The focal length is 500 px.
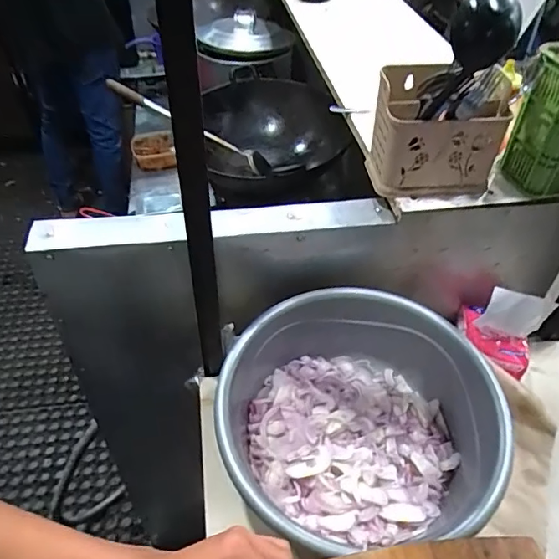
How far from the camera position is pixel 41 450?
1.563 meters

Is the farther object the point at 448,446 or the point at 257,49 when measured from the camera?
the point at 257,49

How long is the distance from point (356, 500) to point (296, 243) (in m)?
0.327

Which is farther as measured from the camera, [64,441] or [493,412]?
[64,441]

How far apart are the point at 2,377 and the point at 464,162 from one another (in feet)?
5.549

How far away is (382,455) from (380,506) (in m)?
0.073

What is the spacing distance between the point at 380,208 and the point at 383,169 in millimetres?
56

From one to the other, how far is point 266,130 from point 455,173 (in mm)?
935

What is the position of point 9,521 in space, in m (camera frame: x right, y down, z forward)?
(-0.214, 0.192, 0.398)

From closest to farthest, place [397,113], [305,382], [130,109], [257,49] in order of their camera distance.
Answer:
[397,113]
[305,382]
[257,49]
[130,109]

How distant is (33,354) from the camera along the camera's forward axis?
1.823 metres

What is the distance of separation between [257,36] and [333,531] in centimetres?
144.9

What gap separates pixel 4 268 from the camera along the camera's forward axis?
2.093m

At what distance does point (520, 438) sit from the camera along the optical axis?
699 millimetres

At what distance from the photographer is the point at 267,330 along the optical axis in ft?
2.232

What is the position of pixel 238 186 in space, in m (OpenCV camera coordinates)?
(-0.104, -0.233, 1.258)

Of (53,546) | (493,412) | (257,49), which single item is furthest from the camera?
(257,49)

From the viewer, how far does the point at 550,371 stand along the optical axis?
809 millimetres

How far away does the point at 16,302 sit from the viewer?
1.984m

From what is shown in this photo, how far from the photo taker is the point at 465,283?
78.8 cm

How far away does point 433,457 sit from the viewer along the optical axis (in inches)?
25.71

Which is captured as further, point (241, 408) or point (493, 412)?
point (241, 408)

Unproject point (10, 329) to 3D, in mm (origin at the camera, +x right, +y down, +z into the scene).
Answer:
(-1015, 188, 1896)
